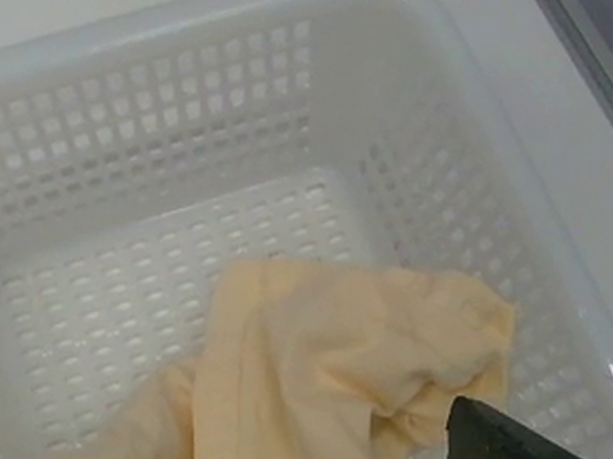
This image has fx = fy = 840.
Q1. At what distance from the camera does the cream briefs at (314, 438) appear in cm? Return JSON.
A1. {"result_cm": 32.0}

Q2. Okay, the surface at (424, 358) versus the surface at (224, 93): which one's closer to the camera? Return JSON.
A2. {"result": "surface at (424, 358)"}

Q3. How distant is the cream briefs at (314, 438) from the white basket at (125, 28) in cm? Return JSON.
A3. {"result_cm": 18.0}

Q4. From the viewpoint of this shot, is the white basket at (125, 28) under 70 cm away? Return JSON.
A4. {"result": true}

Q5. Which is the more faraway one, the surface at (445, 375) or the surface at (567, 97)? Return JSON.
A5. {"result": "surface at (567, 97)"}

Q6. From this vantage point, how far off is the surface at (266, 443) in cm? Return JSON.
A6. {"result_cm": 34.1}

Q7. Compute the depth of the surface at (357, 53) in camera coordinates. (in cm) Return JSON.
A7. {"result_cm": 37.5}

